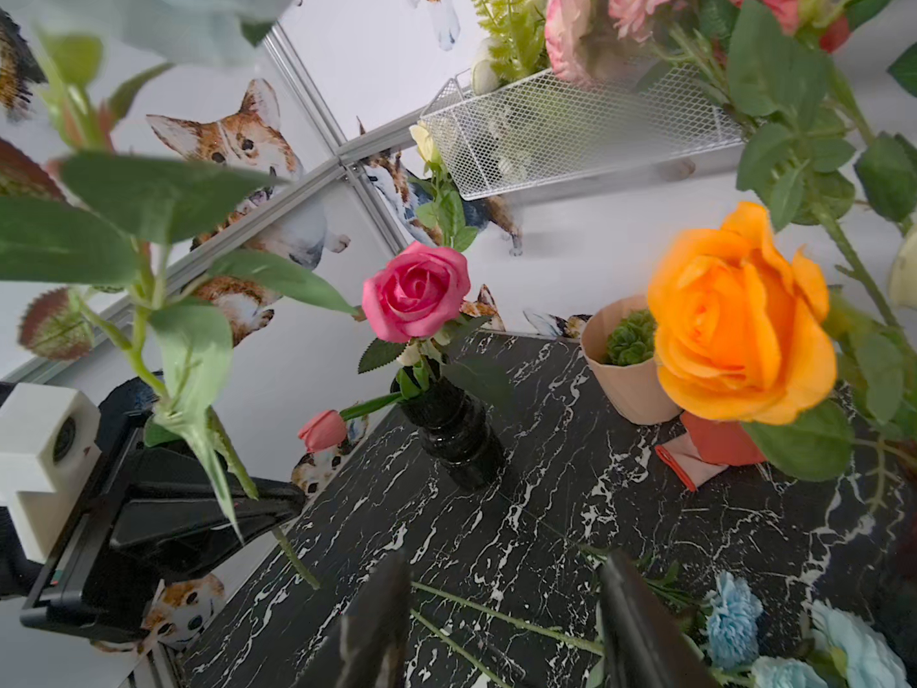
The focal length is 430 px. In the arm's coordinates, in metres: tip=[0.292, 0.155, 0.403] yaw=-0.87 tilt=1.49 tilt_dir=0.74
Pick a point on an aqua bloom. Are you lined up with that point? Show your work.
Aqua bloom: pixel (875, 674)
Spot straight below the gripper: below the image
Error right in the image ≈ 0.124 m
Error up in the image ≈ 0.083 m
Image right, in the arm's axes = (cos(yaw), sin(yaw)) = (cos(-0.87), sin(-0.87)) = (0.645, -0.764)
Image up, in the arm's axes = (-sin(yaw), cos(yaw)) = (0.764, 0.645)
Move = error right × image right + error up × image up = 0.124 × (0.645, -0.764) + 0.083 × (0.764, 0.645) = (0.143, -0.041) m
Target = tip + move = (0.292, 0.155) + (0.143, -0.041) = (0.435, 0.114) m
Length of the move = √(0.143² + (-0.041)²) = 0.149 m
Lined up (within 0.02 m)? 0.149 ≥ 0.02, so no
